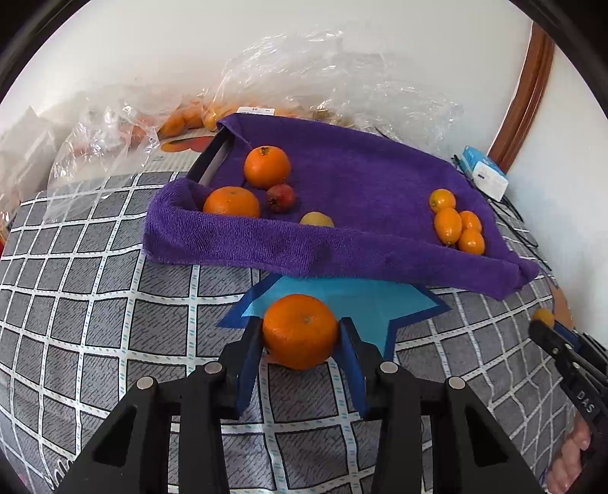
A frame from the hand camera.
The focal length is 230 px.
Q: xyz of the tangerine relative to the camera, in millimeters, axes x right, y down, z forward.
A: 0, 31, 103
